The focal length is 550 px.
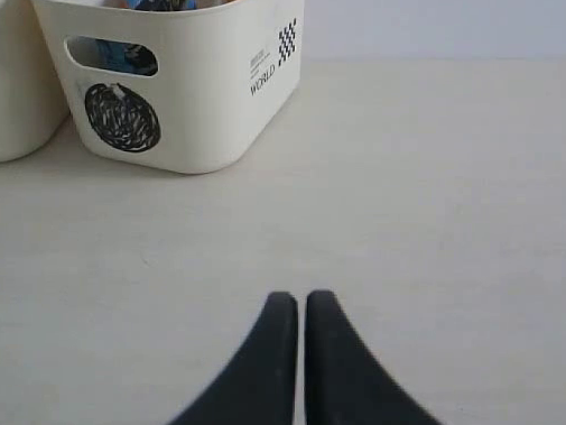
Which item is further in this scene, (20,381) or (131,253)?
(131,253)

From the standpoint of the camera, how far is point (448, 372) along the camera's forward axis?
312 mm

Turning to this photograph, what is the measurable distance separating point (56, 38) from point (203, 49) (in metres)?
0.12

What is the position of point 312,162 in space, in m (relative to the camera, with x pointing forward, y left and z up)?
(0.483, -0.026, 0.044)

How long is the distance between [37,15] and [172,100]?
0.12m

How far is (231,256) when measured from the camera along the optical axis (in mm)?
393

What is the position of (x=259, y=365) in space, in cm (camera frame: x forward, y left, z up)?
(8.7, 0.4, -2.3)

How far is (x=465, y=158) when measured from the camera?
0.48 meters

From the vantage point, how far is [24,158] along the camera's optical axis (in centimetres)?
50.2

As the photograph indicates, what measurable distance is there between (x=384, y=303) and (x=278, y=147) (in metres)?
0.20

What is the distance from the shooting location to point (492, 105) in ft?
1.82

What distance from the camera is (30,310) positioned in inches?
14.26

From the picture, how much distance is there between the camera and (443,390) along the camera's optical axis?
0.997 ft

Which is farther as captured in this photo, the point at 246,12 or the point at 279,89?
the point at 279,89

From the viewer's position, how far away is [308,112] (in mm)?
554

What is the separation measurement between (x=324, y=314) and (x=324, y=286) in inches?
10.44

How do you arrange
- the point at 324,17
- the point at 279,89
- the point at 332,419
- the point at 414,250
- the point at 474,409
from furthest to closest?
the point at 324,17, the point at 279,89, the point at 414,250, the point at 474,409, the point at 332,419

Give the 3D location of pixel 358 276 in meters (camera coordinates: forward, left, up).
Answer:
(0.373, -0.051, -0.043)

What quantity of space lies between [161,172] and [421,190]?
0.22 meters

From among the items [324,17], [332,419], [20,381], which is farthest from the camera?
[324,17]

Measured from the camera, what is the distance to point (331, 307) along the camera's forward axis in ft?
0.35

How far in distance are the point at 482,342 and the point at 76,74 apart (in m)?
0.35
